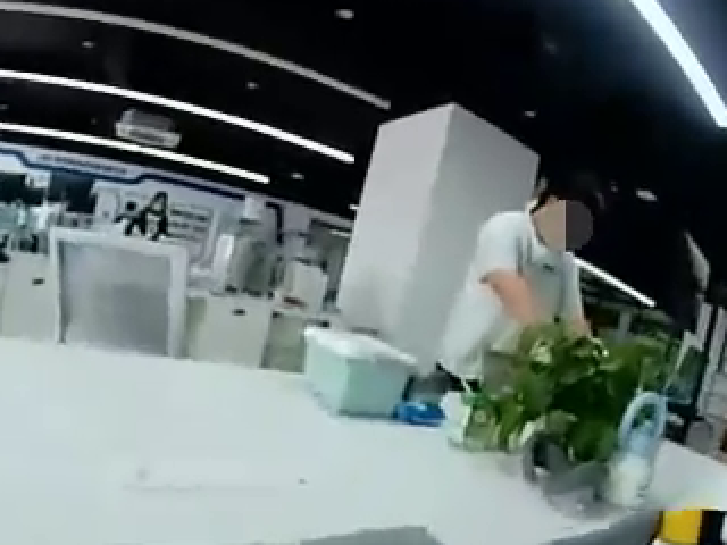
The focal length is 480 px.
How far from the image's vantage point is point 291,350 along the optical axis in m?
3.046

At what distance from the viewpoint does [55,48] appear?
356.0 centimetres

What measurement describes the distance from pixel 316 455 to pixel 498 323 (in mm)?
1112

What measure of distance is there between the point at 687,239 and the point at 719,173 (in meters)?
2.063

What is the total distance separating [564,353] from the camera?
82.4 centimetres

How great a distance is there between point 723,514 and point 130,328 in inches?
50.29

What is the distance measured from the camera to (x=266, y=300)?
3.048 m

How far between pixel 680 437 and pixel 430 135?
2.841 m

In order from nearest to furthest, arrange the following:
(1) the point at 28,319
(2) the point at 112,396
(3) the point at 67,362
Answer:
(2) the point at 112,396 < (3) the point at 67,362 < (1) the point at 28,319

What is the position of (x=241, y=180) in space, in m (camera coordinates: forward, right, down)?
(6.844, -1.755, -1.389)

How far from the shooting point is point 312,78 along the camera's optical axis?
3.945m

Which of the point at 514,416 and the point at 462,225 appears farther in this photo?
the point at 462,225

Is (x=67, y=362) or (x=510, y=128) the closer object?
(x=67, y=362)

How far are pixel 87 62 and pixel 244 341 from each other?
3.480 meters

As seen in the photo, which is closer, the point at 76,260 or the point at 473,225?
the point at 76,260

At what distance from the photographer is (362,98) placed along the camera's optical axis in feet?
13.541

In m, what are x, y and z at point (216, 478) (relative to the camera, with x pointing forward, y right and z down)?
(0.503, -0.172, 0.232)

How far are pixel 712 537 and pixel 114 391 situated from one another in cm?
81.1

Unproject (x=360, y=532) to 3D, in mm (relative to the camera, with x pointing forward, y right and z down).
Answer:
(448, -4, 268)

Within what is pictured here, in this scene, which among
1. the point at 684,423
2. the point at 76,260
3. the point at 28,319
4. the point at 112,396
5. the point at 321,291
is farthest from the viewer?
the point at 321,291

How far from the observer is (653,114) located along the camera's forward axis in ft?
9.172

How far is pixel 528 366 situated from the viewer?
0.873m

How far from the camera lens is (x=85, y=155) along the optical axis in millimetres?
5777
